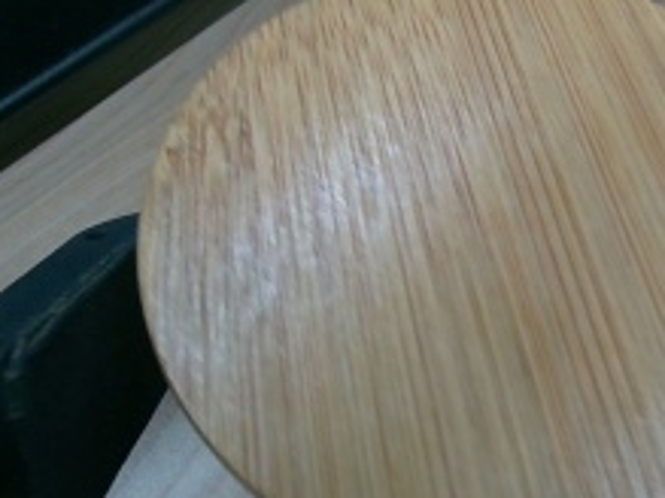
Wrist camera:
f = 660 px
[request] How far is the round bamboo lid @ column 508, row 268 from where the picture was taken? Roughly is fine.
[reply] approx. 7 centimeters
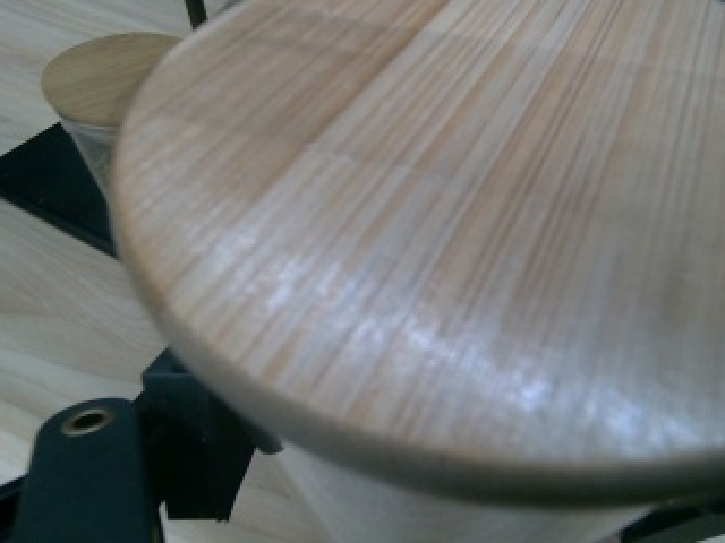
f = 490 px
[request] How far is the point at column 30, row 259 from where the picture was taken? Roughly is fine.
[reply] approx. 24 centimeters
